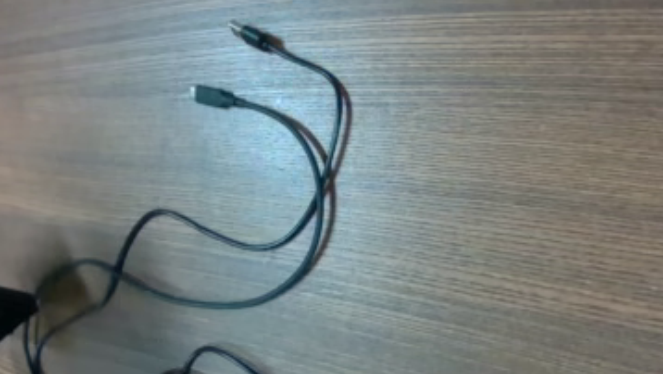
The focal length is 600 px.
[INFO] camera range to pixel 615,278: 28.4 cm
[INFO] camera range to pixel 408,300: 33.4 cm
[INFO] pixel 547,191 depth: 30.1 cm
